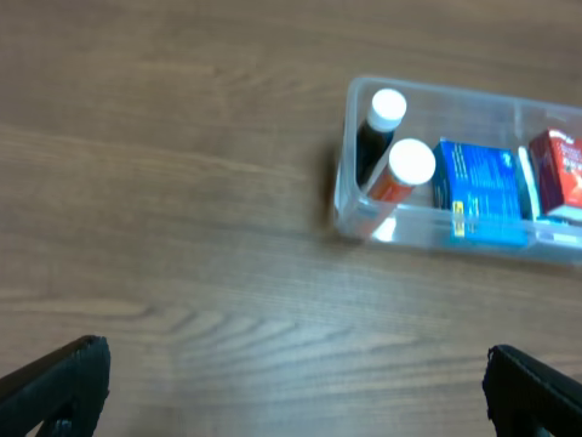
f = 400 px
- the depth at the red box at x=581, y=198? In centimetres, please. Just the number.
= 36.4
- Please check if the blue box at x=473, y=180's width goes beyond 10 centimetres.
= Nope.
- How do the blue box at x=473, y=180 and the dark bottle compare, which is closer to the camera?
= dark bottle
